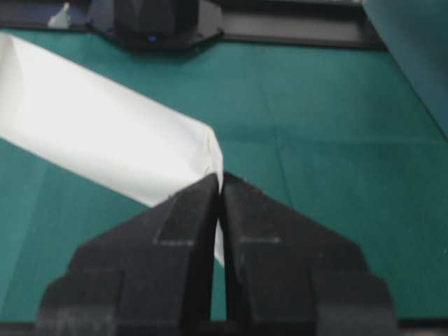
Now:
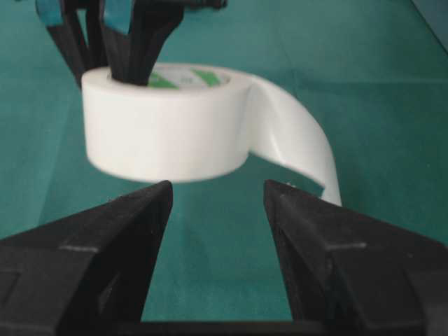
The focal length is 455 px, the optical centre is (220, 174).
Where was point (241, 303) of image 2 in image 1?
out of view
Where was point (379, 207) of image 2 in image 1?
hidden
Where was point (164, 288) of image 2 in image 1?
out of view
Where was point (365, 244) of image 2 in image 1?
on the gripper
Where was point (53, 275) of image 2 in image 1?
on the gripper
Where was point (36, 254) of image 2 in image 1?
on the gripper
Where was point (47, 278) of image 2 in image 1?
on the gripper
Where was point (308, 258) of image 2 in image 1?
on the gripper
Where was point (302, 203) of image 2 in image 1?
on the gripper
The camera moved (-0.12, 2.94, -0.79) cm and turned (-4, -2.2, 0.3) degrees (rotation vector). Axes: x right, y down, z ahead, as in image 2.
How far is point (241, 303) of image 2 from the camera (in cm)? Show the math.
In image 1: out of view, so can't triangulate
Depth by eye ≈ 32.9 cm
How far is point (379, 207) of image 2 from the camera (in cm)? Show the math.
In image 1: hidden, so can't triangulate
Depth by eye ≈ 40.5 cm
